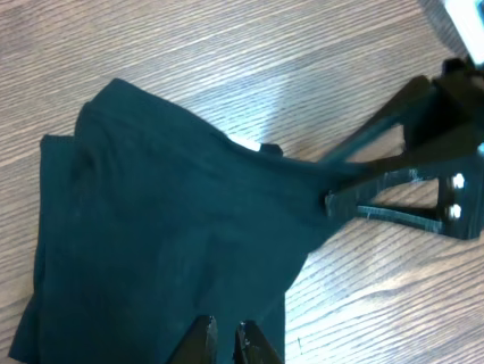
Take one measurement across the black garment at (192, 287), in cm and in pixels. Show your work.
True span ~ 20.4 cm
Edge pixels: (40, 231), (278, 319)
Apparent span = sqrt((278 - 40)**2 + (319 - 231)**2) = 254 px
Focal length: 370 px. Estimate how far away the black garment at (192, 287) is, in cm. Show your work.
Depth = focal length * true span / apparent span = 370 * 20.4 / 254 = 29.7 cm
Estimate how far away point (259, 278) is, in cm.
30.2
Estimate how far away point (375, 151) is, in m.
0.329
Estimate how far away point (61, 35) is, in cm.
30.5
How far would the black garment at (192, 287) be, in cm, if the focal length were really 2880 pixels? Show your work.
Depth = focal length * true span / apparent span = 2880 * 20.4 / 254 = 231.3 cm
